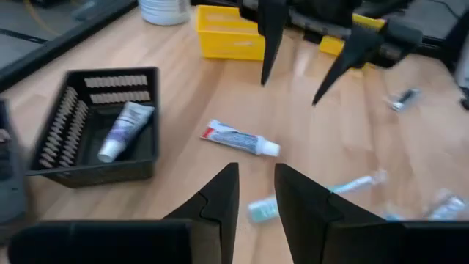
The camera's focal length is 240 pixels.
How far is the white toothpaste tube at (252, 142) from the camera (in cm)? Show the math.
Real span ≈ 10.1 cm
Opposite edges: (206, 128), (279, 151)
Span in pixels = √((279 − 206)² + (151 − 128)²) = 77 px
Depth = focal length × real span ÷ span in pixels = 240 × 10.1 ÷ 77 = 31.5 cm
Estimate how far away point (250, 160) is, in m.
0.296
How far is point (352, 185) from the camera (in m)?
0.286
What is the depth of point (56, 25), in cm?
224.3
